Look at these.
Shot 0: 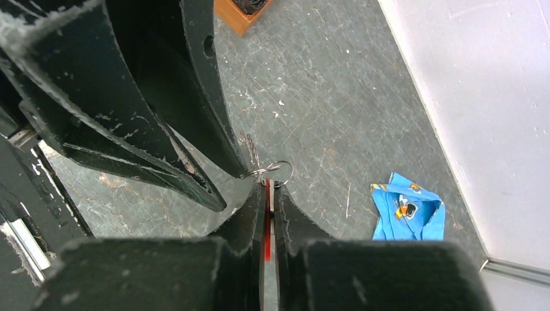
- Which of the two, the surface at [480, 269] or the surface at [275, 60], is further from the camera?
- The surface at [480, 269] is the more distant one.
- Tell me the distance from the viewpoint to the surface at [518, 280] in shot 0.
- 0.675 m.
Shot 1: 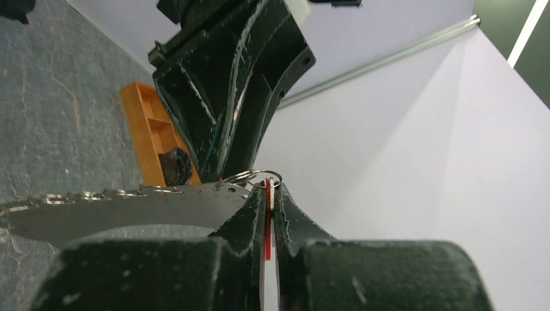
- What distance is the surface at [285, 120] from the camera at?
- Around 1.035 m.
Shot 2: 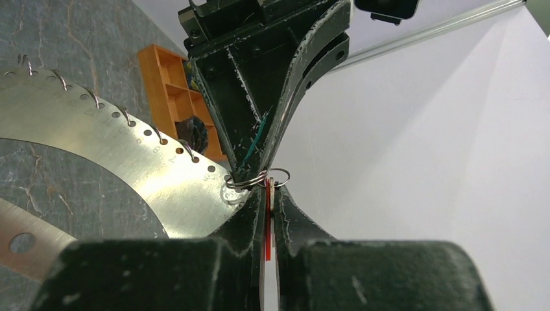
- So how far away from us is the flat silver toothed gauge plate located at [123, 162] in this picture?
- 0.156 m from the camera.
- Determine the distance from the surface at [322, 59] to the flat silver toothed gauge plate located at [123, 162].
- It comes to 0.134 m.
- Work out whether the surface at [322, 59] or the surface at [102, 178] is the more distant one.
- I think the surface at [102, 178].
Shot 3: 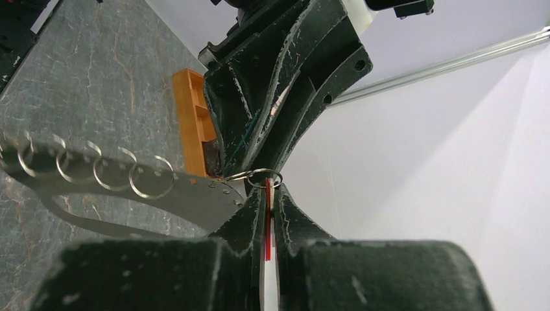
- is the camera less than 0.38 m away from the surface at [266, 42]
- yep
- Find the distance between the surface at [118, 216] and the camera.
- Estimated at 0.439 m.
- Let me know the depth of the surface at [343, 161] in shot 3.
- It's 0.916 m away.
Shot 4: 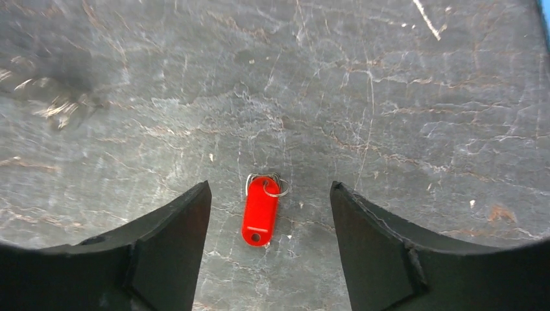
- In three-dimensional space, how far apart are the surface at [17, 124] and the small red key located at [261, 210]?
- 0.188 m
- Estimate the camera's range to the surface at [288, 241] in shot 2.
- Roughly 0.073 m from the viewpoint.
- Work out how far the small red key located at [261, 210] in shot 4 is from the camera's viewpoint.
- About 0.193 m from the camera.
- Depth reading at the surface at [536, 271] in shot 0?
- The surface at [536, 271] in shot 0 sits about 0.660 m away.
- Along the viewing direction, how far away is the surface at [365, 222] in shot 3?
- 0.807 m or so.
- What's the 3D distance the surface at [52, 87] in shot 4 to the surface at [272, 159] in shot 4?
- Straight line: 0.169 m.
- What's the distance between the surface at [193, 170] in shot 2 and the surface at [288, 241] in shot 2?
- Somewhere around 0.095 m.
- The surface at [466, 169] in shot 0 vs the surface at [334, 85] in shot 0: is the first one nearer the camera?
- nope
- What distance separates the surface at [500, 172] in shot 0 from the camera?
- The depth is 0.628 m.
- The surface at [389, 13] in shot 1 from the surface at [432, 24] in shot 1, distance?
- Straight line: 0.172 m.
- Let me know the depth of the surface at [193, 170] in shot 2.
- About 0.154 m.
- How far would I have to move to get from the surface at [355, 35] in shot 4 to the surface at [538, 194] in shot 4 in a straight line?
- Roughly 0.174 m.
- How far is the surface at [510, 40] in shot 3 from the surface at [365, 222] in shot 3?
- Straight line: 0.689 m.
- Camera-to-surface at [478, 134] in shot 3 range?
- Somewhere near 0.777 m.
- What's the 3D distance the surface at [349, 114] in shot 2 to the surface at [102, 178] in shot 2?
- About 0.712 m.
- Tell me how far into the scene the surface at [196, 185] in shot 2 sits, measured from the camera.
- Somewhere near 0.151 m.
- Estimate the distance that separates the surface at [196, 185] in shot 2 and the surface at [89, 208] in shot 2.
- Looks like 0.365 m.
